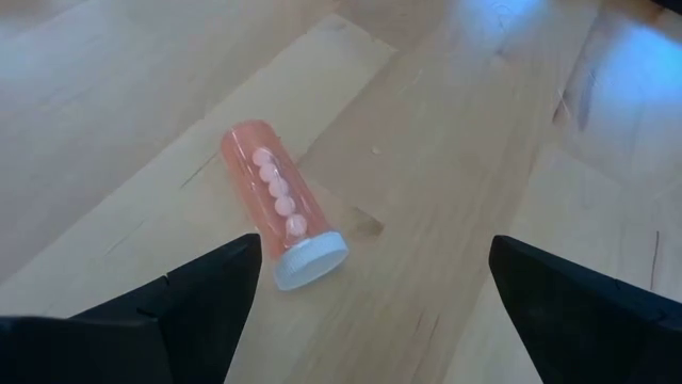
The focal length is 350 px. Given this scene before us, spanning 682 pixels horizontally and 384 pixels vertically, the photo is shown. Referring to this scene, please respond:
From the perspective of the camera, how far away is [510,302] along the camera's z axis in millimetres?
95

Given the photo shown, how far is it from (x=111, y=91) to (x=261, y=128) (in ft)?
0.238

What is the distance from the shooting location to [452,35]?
215 millimetres

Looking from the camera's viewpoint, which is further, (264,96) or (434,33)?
(434,33)

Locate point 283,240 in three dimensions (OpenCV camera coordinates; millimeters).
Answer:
(-22, 17, 128)

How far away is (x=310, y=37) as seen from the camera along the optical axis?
0.193m

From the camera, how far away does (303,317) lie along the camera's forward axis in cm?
12.4

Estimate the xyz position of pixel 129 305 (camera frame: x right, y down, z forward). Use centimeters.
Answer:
(-4.0, 2.0, 6.4)

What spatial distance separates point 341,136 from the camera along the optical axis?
165mm

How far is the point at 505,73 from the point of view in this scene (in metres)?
0.207

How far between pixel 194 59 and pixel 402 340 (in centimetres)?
16.2

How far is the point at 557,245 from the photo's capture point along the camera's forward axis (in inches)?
6.14

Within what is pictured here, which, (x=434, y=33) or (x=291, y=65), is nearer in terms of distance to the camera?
(x=291, y=65)

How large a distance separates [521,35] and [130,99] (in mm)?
236

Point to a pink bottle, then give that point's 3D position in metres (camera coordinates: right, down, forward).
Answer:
[279, 203], at (-0.025, 0.003, 0.133)

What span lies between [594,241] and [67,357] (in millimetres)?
192

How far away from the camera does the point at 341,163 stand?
0.157 m

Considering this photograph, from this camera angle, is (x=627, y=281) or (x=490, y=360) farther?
(x=627, y=281)
